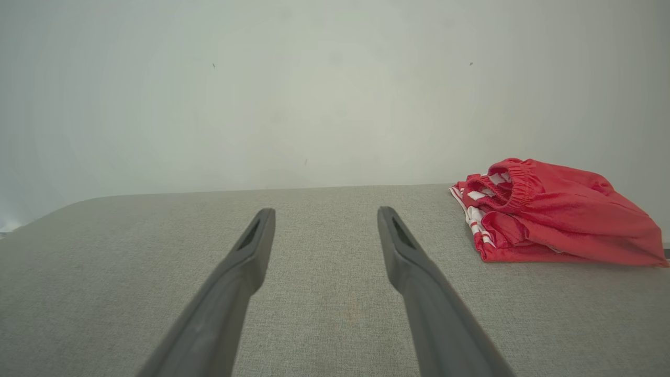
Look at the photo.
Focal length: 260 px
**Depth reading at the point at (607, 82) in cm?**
51.6 cm

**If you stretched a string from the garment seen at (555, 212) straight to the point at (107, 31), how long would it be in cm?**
94.1 cm

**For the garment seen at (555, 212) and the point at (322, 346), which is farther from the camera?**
the garment seen at (555, 212)

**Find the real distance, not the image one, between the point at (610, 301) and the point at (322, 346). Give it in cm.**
27.0 cm

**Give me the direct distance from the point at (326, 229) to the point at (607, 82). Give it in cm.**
68.3 cm

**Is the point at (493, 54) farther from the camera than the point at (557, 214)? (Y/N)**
Y

